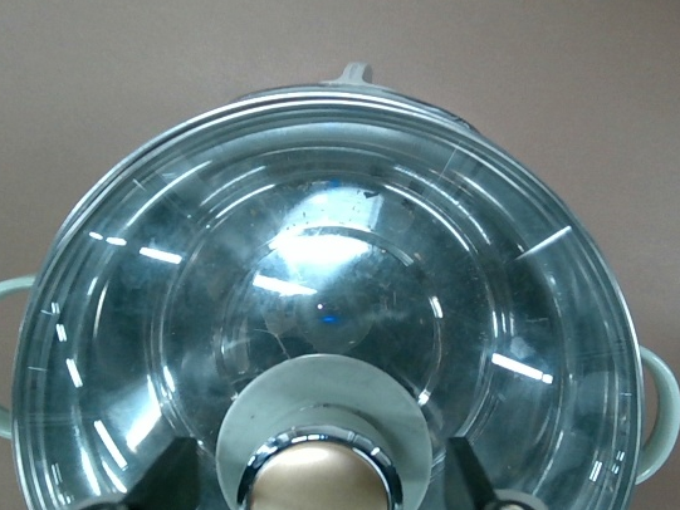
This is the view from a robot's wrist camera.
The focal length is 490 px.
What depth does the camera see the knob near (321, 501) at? The knob near (321, 501) lies at roughly 12.9 centimeters from the camera.
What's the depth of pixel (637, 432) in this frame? Measured from the camera, pixel (637, 432) is 18.9 centimeters away.
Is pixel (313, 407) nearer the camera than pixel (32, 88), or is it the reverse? In the comparison between pixel (313, 407) and pixel (32, 88), the closer to the camera is pixel (313, 407).
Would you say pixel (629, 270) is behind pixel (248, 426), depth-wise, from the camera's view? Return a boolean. true
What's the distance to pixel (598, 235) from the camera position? The camera's distance to pixel (598, 235) comes out to 32.0 centimeters.
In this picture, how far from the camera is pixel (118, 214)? Measured from the camera, pixel (118, 214) is 19.2 centimeters away.
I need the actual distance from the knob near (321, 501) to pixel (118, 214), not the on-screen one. The knob near (321, 501) and pixel (118, 214) are 13.2 centimeters apart.
